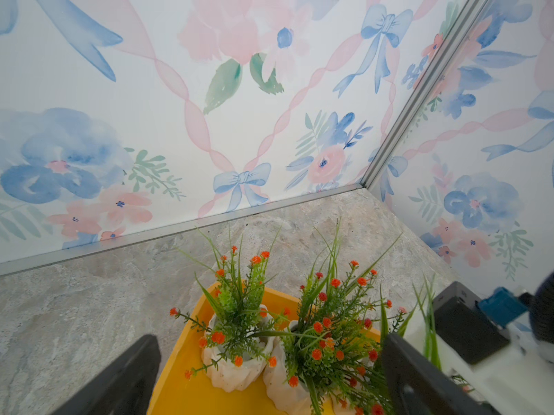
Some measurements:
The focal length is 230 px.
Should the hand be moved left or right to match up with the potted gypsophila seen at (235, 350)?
I'm going with left.
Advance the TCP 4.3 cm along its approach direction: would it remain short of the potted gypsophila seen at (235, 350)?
yes
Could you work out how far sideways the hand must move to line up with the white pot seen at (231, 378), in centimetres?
Maybe 4.7 cm to the left.
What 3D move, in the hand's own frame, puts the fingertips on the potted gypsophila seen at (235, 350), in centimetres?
Go 3.6 cm to the left, 13.8 cm down and 8.9 cm forward.
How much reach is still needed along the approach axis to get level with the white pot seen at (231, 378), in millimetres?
About 98 mm along the axis.
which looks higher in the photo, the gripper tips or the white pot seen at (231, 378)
The gripper tips are higher in the photo.
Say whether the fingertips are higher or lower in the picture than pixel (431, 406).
In the picture, the fingertips appear higher than pixel (431, 406).
